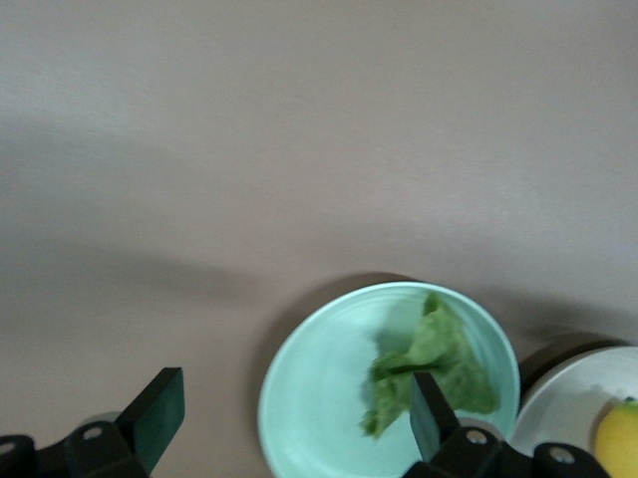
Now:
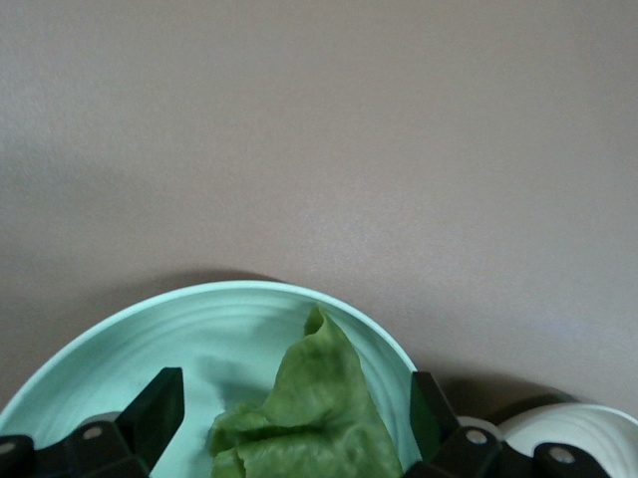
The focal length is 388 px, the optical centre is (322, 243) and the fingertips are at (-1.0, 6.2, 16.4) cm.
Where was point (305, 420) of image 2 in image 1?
[429, 361]
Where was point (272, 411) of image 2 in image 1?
[409, 357]
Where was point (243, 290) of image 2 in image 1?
[386, 288]
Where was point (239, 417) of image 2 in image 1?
[388, 360]
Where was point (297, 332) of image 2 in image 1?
[419, 307]
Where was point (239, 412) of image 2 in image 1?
[388, 357]
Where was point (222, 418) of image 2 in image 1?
[377, 361]
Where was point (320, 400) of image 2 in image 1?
[438, 349]
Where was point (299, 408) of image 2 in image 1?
[425, 354]
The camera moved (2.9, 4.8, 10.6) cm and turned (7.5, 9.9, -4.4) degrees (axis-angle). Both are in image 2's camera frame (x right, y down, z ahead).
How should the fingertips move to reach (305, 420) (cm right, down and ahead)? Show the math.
Match in image 1: (429, 361)
Lens distortion: small
Corrected for the turn = (429, 361) rotated by (-7.5, -9.9, 4.4) degrees = (352, 420)
Shift in x = 352 - 305 = 47 px
Pixels from centre = 352 - 322 = 30 px
Depth = (focal length × move right - pixels from centre × move ahead) / shift = (388 × 2.9 - 30 × 10.6) / 47 = (1125.2 - 318) / 47 = 807.2 / 47 = 17.2 cm
Right of the camera = (x - centre x) × depth / focal length = (305 - 322) × 17.2 / 388 = -0.8 cm
Down from the camera = (y - centre y) × depth / focal length = (420 - 243) × 17.2 / 388 = 7.8 cm
Offset = (right, down, depth) - fingertips = (-0.8, 7.8, 17.2) - (-1.0, 6.2, 16.4) = (0.2, 1.6, 0.8) cm
Would closing now pinch that exact spot? no
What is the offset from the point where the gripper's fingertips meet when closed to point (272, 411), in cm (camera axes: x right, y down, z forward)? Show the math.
Match in image 1: (409, 357)
Lens distortion: small
Corrected for the turn = (409, 357) rotated by (-7.5, -9.9, 4.4) degrees = (332, 416)
Shift in x = 332 - 272 = 60 px
Pixels from centre = 332 - 322 = 10 px
Depth = (focal length × move right - pixels from centre × move ahead) / shift = (388 × 2.9 - 10 × 10.6) / 60 = (1125.2 - 106) / 60 = 1019.2 / 60 = 17.0 cm
Right of the camera = (x - centre x) × depth / focal length = (272 - 322) × 17.0 / 388 = -2.2 cm
Down from the camera = (y - centre y) × depth / focal length = (411 - 243) × 17.0 / 388 = 7.4 cm
Offset = (right, down, depth) - fingertips = (-2.2, 7.4, 17.0) - (-1.0, 6.2, 16.4) = (-1.2, 1.2, 0.6) cm
Would closing now pinch that exact spot? maybe
